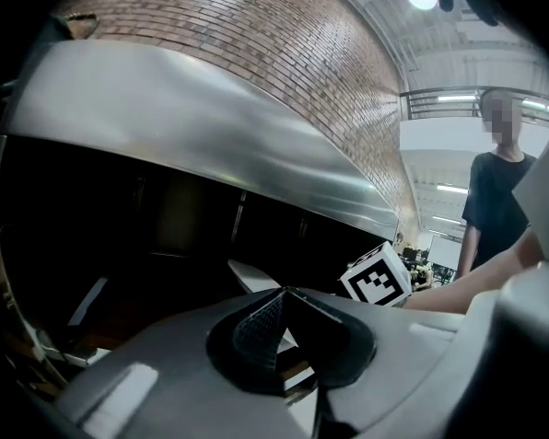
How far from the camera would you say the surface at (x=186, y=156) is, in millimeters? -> 74 mm
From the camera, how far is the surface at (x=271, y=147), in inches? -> 4.0 in
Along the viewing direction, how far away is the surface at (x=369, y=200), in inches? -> 8.0 in
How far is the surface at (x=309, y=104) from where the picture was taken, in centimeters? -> 68.7 cm
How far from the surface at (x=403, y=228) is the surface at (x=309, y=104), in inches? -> 145.5 in
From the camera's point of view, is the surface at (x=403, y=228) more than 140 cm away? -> Yes
